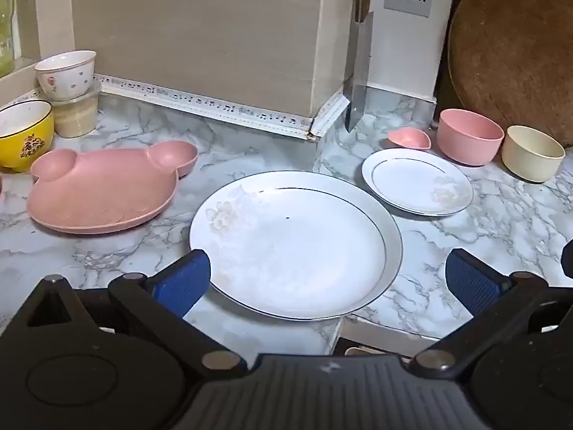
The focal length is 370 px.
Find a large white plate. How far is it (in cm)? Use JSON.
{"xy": [295, 242], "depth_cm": 37.7}
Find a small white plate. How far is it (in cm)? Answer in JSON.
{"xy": [417, 181], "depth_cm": 50.2}
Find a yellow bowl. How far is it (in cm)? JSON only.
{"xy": [17, 134], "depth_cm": 35.6}
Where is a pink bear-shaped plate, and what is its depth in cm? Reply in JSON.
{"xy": [104, 191], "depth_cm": 39.2}
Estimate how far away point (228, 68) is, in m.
0.466
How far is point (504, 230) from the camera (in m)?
0.431
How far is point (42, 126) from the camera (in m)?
0.393
